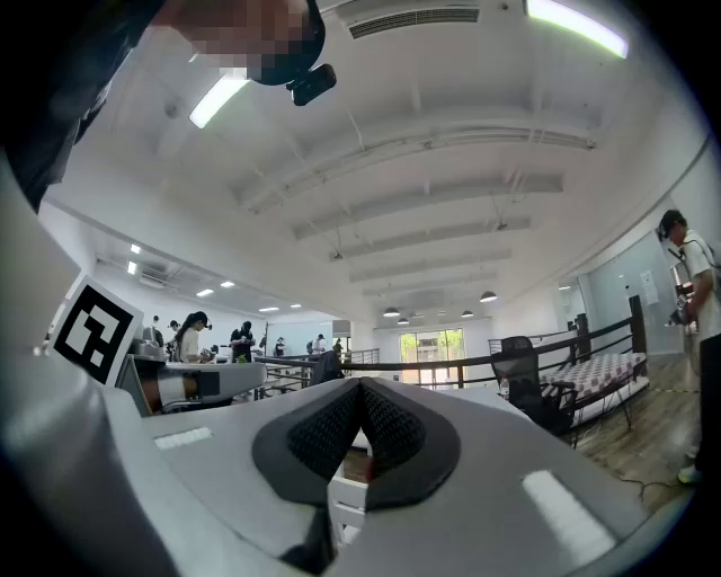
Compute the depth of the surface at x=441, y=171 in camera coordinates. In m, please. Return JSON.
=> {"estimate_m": 2.174}
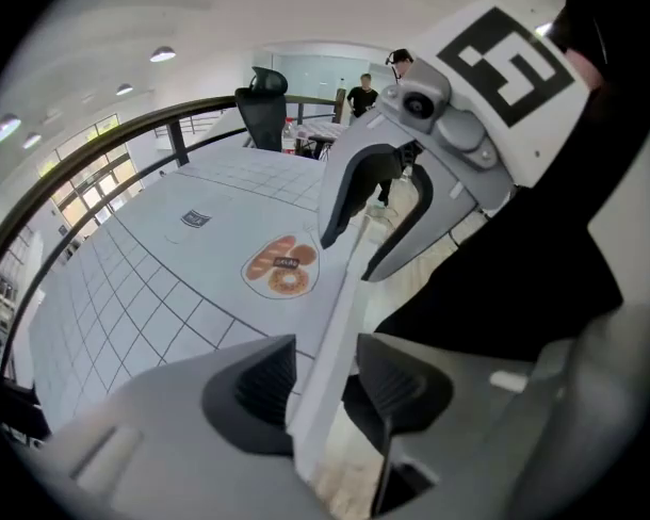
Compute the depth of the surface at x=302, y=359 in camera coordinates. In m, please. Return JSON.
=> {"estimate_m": 0.198}
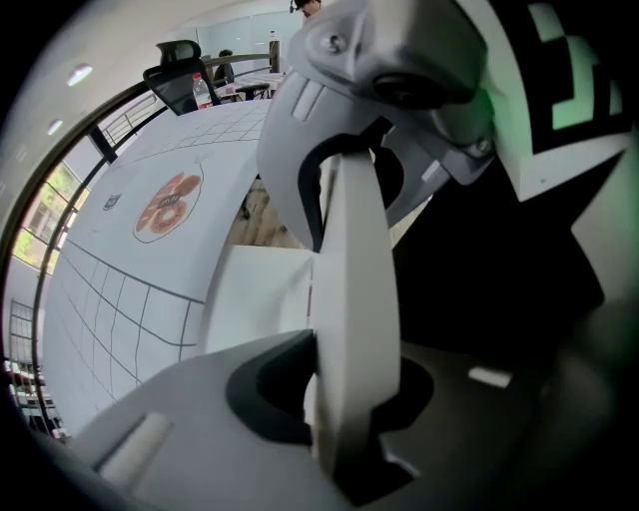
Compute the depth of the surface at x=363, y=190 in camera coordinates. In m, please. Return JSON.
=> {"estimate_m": 0.078}
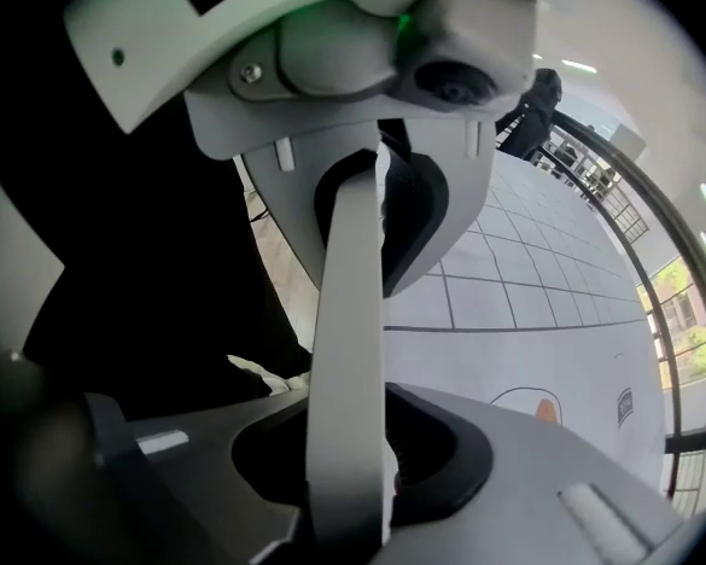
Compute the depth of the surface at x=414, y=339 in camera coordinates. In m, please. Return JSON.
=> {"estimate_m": 0.126}
